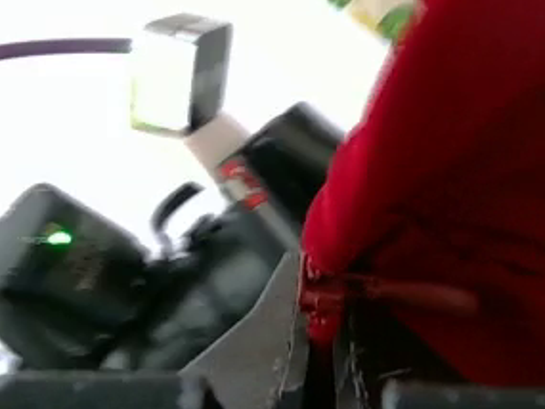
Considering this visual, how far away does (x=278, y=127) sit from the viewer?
0.951ft

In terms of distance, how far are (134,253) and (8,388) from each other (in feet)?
0.94

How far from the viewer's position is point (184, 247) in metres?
0.32

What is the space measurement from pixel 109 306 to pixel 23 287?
36 millimetres

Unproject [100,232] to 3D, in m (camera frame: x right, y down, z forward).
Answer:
(-0.070, 0.011, 0.312)

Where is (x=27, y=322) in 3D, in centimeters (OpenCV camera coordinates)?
(-10.6, 5.1, 33.5)

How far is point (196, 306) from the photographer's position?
32.3 cm

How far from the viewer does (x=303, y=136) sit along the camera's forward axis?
0.951ft

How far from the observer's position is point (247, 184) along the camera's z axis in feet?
0.94

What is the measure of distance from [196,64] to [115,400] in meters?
0.25

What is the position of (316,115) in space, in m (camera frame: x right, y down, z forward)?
(0.018, -0.036, 0.298)

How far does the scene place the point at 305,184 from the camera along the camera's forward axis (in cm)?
28.7

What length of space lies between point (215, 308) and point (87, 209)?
6.7 centimetres

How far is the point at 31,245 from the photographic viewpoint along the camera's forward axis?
299mm

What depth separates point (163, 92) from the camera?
283 mm

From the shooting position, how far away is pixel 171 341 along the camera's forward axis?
33.5 cm
